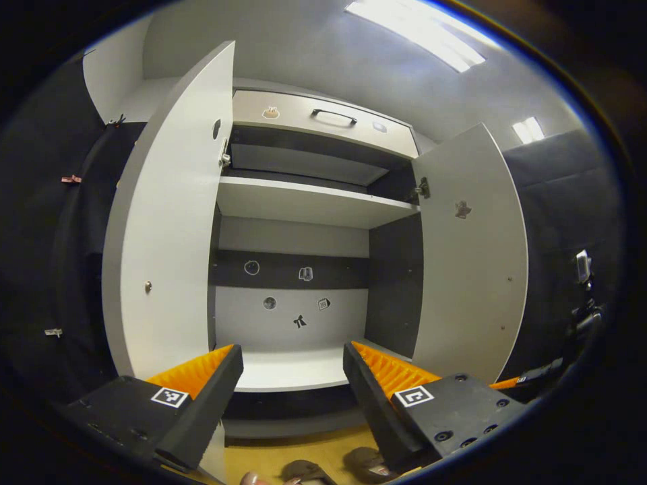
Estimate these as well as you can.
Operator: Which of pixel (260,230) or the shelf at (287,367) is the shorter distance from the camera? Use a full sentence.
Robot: Checking pixel (260,230) against the shelf at (287,367), the one with less depth is the shelf at (287,367).
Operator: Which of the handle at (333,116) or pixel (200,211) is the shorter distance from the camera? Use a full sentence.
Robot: Checking the handle at (333,116) against pixel (200,211), the one with less depth is pixel (200,211).
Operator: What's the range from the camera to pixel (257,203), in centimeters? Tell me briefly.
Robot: The z-distance from the camera to pixel (257,203) is 51.4 cm.
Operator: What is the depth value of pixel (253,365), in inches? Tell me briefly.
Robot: The distance between the lens and pixel (253,365) is 16.6 in.
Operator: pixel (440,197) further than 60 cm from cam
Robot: no
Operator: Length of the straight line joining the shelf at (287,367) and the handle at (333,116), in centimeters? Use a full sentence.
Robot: The estimated distance from the handle at (333,116) to the shelf at (287,367) is 73.1 cm.
